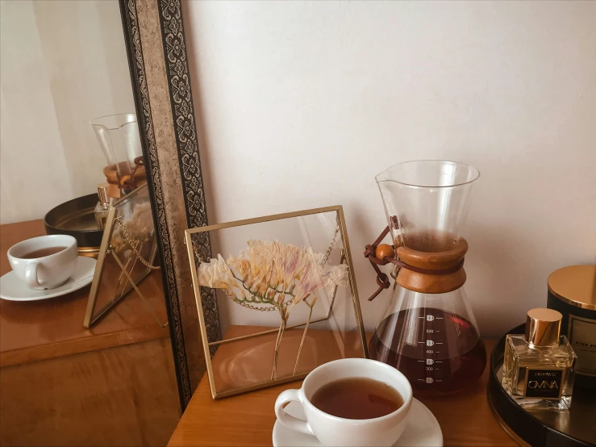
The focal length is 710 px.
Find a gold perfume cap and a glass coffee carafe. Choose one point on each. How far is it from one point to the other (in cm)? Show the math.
Gold perfume cap: pixel (543, 327), depth: about 58.4 cm
Glass coffee carafe: pixel (428, 278), depth: about 61.7 cm
Difference in the image plane: about 9.5 cm
Depth difference = 61.7 - 58.4 = 3.3 cm
Straight-line distance = sqrt(difference in the image plane^2 + depth difference^2) = sqrt(9.5^2 + 3.3^2) = 10.1 cm
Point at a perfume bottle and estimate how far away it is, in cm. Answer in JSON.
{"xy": [539, 364], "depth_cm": 59.3}
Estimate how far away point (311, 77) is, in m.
0.669
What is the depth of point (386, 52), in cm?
65.0
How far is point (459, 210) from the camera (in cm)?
63.6
